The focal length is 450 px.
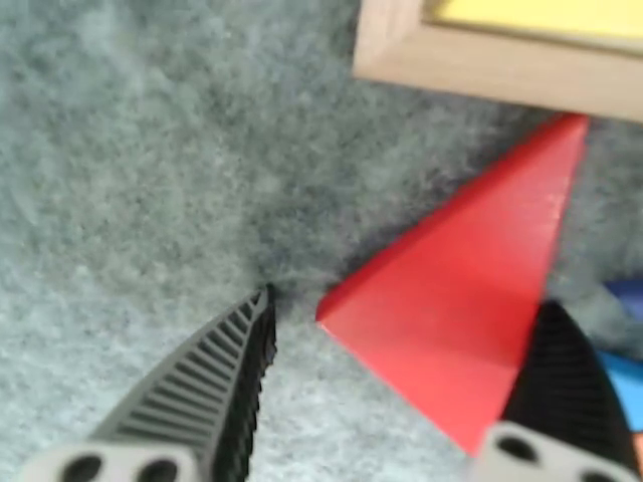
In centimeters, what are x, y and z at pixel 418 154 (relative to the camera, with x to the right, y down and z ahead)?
(2.5, -2.3, 11.5)

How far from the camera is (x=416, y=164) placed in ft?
0.382

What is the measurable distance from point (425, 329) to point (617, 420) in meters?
0.050

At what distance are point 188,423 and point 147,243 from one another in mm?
62

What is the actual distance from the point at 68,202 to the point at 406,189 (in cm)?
9.2

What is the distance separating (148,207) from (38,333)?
0.195ft

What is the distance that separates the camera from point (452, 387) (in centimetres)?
12.9

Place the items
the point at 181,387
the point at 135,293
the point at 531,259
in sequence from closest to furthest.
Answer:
the point at 181,387, the point at 531,259, the point at 135,293

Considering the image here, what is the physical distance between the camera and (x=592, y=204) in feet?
0.377

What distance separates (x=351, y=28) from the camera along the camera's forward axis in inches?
4.13

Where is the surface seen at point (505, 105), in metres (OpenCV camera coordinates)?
(0.044, -0.033, 0.110)

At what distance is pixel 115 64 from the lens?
4.33 inches

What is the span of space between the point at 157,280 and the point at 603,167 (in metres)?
0.123

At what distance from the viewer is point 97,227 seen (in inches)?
5.03

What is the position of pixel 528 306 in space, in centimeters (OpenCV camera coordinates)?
(5.3, 1.6, 11.7)

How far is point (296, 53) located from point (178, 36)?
2.8cm

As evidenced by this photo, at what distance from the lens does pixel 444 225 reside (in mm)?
110

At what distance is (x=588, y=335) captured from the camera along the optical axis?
13.0cm

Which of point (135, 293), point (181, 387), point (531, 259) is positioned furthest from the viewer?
point (135, 293)

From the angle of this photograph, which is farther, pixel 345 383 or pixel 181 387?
pixel 345 383

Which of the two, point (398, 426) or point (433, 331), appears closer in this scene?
point (433, 331)

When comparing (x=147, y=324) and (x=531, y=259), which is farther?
(x=147, y=324)

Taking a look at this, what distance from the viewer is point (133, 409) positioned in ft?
0.273
